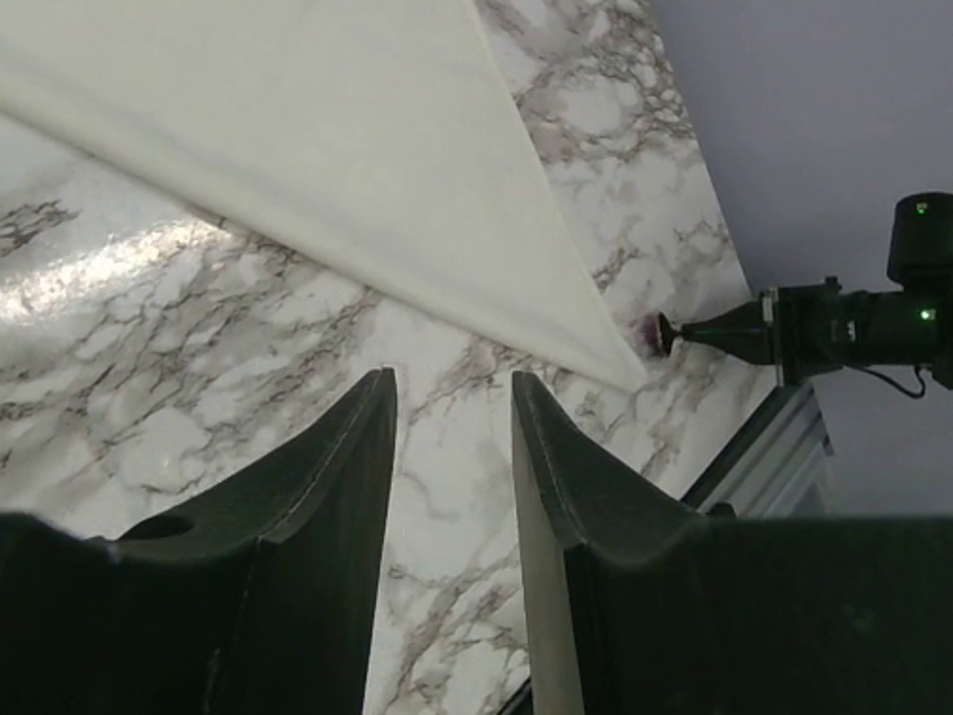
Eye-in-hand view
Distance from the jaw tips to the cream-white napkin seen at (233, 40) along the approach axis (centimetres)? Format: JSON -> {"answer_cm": 29.1}
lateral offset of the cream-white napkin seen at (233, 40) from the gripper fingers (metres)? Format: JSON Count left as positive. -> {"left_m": 0.133}
